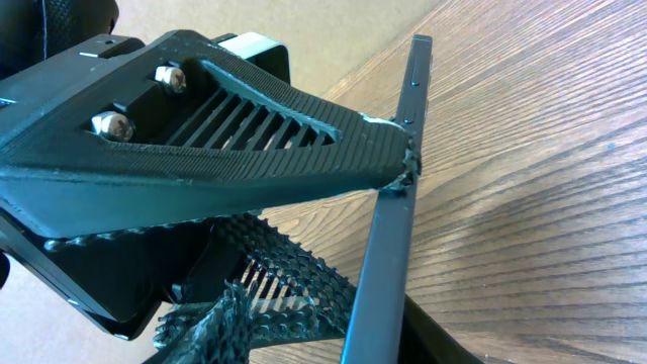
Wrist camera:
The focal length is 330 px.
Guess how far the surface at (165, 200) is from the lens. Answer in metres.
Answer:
Approx. 0.064 m.
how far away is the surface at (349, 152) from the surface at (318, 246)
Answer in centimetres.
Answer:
Approx. 30.9 cm.
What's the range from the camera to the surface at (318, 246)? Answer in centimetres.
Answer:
Approx. 36.8 cm.
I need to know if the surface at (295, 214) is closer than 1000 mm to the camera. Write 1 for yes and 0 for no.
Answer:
1
